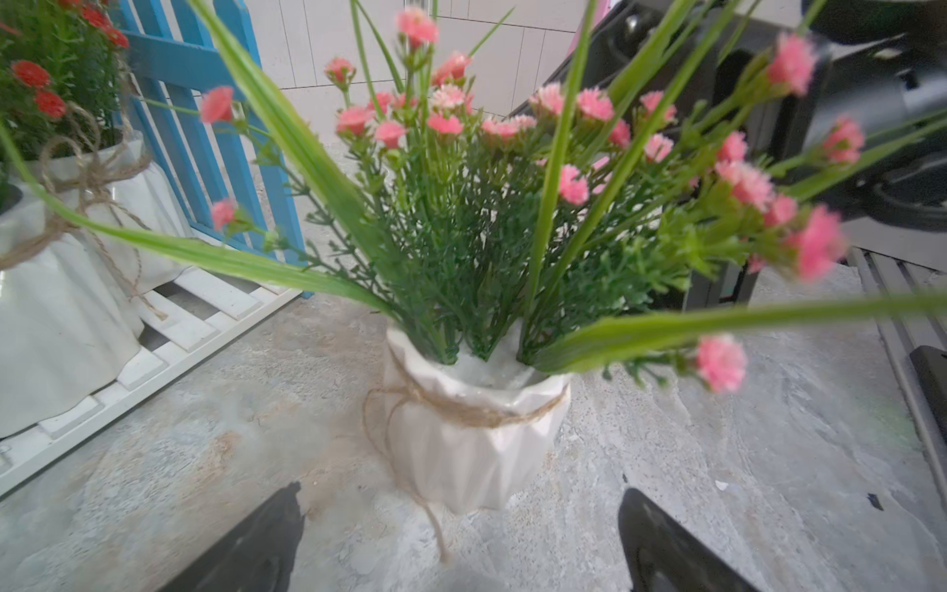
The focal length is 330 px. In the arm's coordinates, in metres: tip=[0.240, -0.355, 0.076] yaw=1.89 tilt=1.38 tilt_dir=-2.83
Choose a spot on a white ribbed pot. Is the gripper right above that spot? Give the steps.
White ribbed pot: pixel (465, 467)
Where the gripper would land: (454, 571)
Offset right in the image ≈ 0.001 m
Offset up in the image ≈ 0.020 m
Image right, in the arm's axes = (cos(yaw), sin(yaw)) = (cos(1.89), sin(1.89)) = (-0.314, 0.949)
Image up, in the arm's axes = (-sin(yaw), cos(yaw)) = (-0.949, -0.314)
Move = offset right × image right + offset up × image up = 0.001 × (-0.314, 0.949) + 0.020 × (-0.949, -0.314) = (-0.019, -0.005) m
Goal = tip + move = (0.240, -0.355) + (-0.019, -0.005) = (0.221, -0.360) m
Distance to move = √((-0.019)² + (-0.005)²) = 0.01965 m
Lined up (within 0.02 m)? 0.01965 < 0.02, so yes
